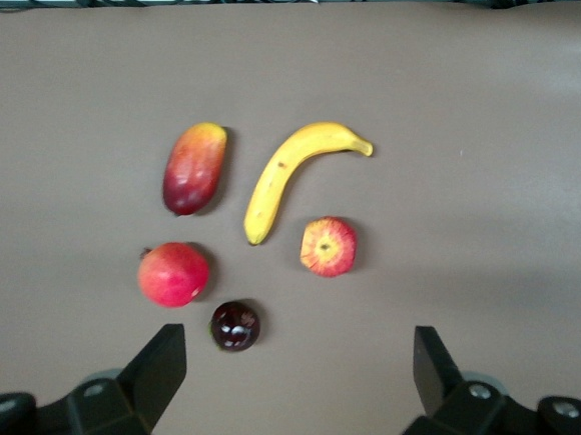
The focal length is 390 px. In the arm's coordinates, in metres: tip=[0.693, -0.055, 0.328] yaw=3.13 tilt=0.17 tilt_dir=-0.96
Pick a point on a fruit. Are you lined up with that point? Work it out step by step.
Fruit: at (192, 172)
Where the gripper would land: (340, 267)
Error right in the picture ≈ -0.173 m
Error up in the picture ≈ 0.114 m
Picture right, in the arm's axes = (cos(yaw), sin(yaw)) = (cos(3.13), sin(3.13)) = (-1.000, 0.012)
Picture up, in the arm's axes = (-sin(yaw), cos(yaw)) = (-0.012, -1.000)
Move = error right * picture right + error up * picture up = -0.173 * (-1.000, 0.012) + 0.114 * (-0.012, -1.000) = (0.172, -0.116) m
New position = tip + move = (0.693, -0.055) + (0.172, -0.116) = (0.865, -0.171) m
Distance to move = sqrt(0.172^2 + (-0.116)^2) = 0.207 m
Lined up (within 0.02 m)? 0.207 >= 0.02, so no
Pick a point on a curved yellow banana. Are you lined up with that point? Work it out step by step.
Curved yellow banana: at (322, 137)
Where the gripper would land: (340, 267)
Error right in the picture ≈ -0.020 m
Error up in the picture ≈ 0.152 m
Picture right, in the arm's axes = (cos(yaw), sin(yaw)) = (cos(3.13), sin(3.13)) = (-1.000, 0.012)
Picture up, in the arm's axes = (-sin(yaw), cos(yaw)) = (-0.012, -1.000)
Move = error right * picture right + error up * picture up = -0.020 * (-1.000, 0.012) + 0.152 * (-0.012, -1.000) = (0.018, -0.152) m
New position = tip + move = (0.693, -0.055) + (0.018, -0.152) = (0.711, -0.207) m
Distance to move = sqrt(0.018^2 + (-0.152)^2) = 0.153 m
Lined up (within 0.02 m)? 0.153 >= 0.02, so no
